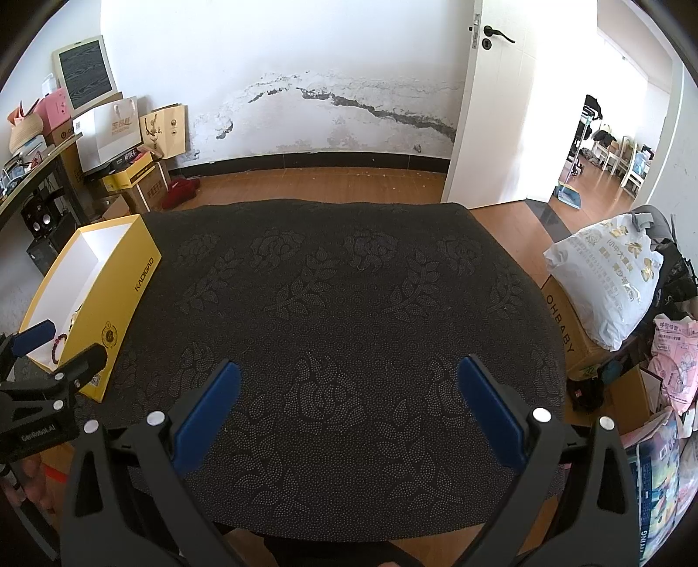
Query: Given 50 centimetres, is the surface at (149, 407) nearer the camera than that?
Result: yes
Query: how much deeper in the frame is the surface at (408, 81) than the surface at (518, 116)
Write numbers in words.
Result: twenty-four centimetres
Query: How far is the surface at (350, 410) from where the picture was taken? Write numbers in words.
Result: twenty-eight centimetres
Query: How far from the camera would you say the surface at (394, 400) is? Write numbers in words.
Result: twenty-nine centimetres
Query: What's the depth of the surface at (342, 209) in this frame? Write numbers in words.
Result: fifty-two centimetres
